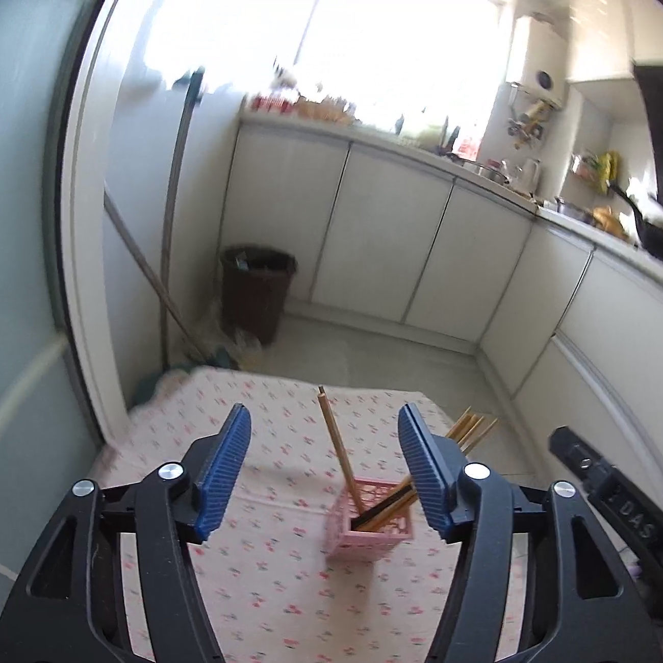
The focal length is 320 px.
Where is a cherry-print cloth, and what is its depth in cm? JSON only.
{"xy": [254, 590], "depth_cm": 25.8}
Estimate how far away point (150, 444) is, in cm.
38.5
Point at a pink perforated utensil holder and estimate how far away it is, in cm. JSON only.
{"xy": [345, 544], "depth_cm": 27.9}
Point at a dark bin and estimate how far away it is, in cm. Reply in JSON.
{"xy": [256, 277], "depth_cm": 90.2}
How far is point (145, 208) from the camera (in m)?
0.540
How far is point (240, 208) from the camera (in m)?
1.059
